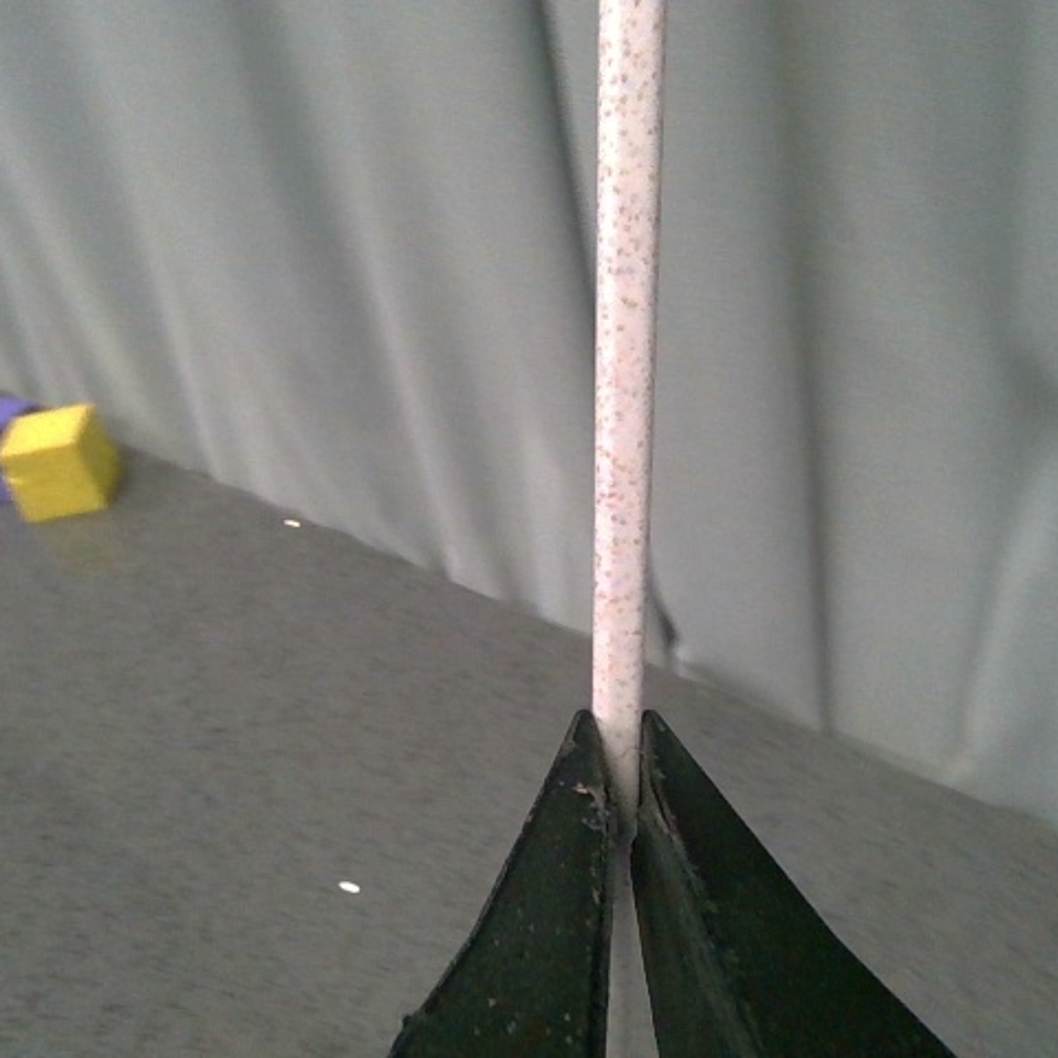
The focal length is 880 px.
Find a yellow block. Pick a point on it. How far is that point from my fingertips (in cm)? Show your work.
Where the fingertips would meet: at (590, 736), depth ≈ 10.0 cm
Yellow block: at (58, 457), depth ≈ 64.3 cm
Ahead = object depth − fingertip depth = 64.3 − 10.0 = 54.3 cm
Right of the fingertips ≈ -34.9 cm
Down from the fingertips ≈ -8.3 cm
Straight-line distance = √(ahead² + right² + down²) = √(54.3² + (-34.9)² + (-8.3)²) = 65.1 cm
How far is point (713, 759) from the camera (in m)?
0.420
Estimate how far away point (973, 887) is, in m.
0.352
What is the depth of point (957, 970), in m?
0.328
